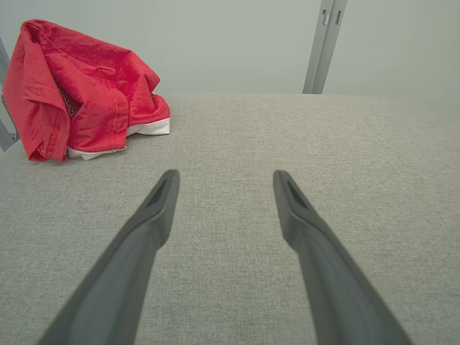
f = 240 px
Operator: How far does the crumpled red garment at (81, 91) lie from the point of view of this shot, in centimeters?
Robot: approx. 24.8 cm
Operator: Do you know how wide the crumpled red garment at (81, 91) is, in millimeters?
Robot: approx. 171 mm
